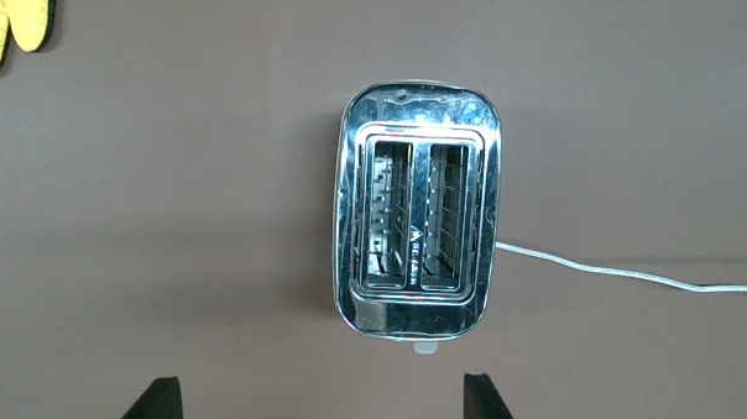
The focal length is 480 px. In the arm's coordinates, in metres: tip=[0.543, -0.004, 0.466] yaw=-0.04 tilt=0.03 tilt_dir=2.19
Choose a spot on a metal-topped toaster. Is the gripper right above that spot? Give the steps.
Metal-topped toaster: pixel (419, 215)
Going straight down, the gripper lands at: (345, 242)
Gap right in the picture ≈ 0.072 m
Gap up in the picture ≈ 0.025 m
Picture right, in the arm's axes = (cos(yaw), sin(yaw)) = (cos(-0.04), sin(-0.04)) = (0.999, -0.040)
Picture up, in the arm's axes = (-sin(yaw), cos(yaw)) = (0.040, 0.999)
Move = gap right × picture right + gap up × picture up = 0.072 × (0.999, -0.040) + 0.025 × (0.040, 0.999) = (0.073, 0.022) m
Goal = tip + move = (0.543, -0.004) + (0.073, 0.022) = (0.616, 0.018) m
Length of the move = √(0.073² + 0.022²) = 0.076 m
Lined up (within 0.02 m)? 0.076 ≥ 0.02, so no
